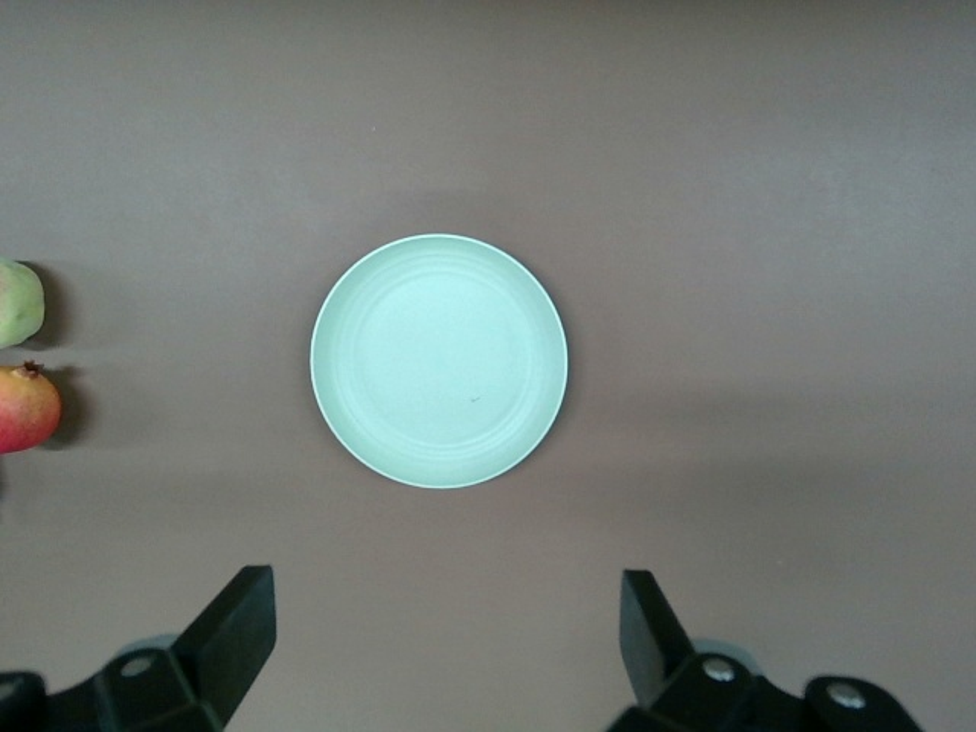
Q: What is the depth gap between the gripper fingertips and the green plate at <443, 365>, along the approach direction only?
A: 14.9 in
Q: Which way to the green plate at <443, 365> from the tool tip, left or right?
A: Left
